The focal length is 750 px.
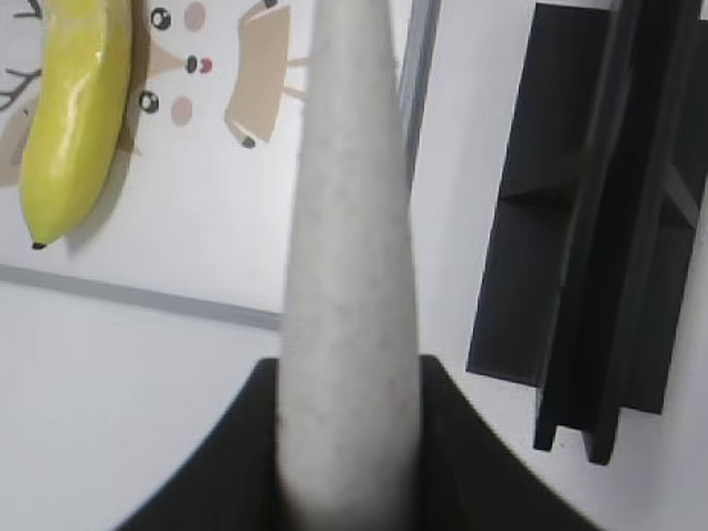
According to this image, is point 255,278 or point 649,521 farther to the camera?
point 255,278

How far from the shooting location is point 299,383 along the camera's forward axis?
95mm

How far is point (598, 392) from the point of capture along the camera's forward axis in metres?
0.198

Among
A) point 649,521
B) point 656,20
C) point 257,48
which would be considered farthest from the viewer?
point 257,48

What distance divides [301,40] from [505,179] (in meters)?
0.108

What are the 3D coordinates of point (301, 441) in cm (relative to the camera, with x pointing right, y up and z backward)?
(-0.7, -2.2, -9.4)

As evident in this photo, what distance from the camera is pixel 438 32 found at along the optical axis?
0.321 metres

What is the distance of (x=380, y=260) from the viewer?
0.098 m

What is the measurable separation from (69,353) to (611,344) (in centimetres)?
26.7

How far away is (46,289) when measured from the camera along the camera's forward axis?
0.367 m

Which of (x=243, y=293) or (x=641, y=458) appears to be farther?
(x=243, y=293)

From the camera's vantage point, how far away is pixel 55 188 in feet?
1.077

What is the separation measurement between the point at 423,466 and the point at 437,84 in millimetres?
248

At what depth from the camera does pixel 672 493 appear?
0.985 ft

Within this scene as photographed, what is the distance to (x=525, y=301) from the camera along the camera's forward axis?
0.311 metres

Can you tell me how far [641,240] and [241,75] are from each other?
0.679 feet

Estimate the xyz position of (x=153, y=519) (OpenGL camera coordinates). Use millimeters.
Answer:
(-20, -25, -75)

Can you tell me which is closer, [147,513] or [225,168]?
[147,513]

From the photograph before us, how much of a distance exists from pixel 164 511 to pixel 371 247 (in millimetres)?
41

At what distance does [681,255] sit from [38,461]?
309 millimetres

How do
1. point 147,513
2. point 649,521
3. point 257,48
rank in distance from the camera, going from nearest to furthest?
point 147,513 < point 649,521 < point 257,48

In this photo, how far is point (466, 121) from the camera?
12.52 inches

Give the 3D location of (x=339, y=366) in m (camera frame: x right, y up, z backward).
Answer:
(-0.002, -0.013, -0.093)
